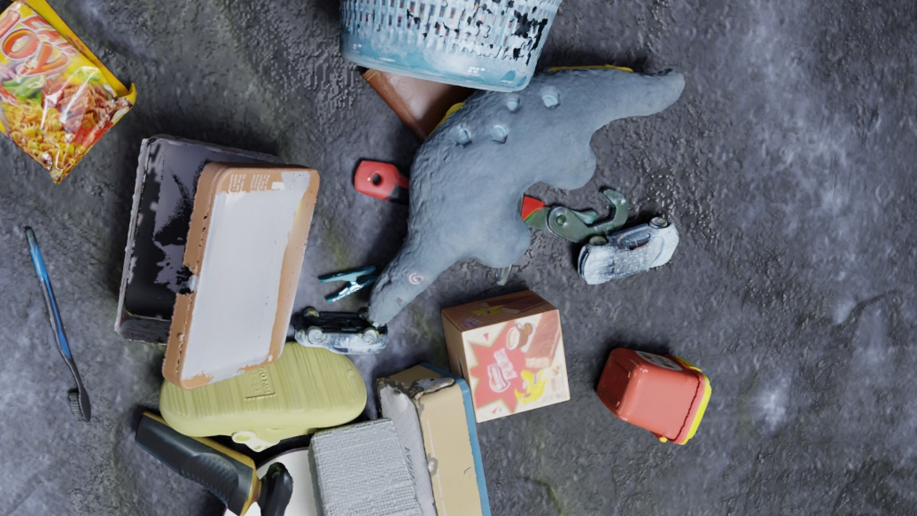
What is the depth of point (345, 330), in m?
0.752
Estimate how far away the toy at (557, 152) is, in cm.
71.4
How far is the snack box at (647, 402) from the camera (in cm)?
80.9
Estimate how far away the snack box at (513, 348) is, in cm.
78.0
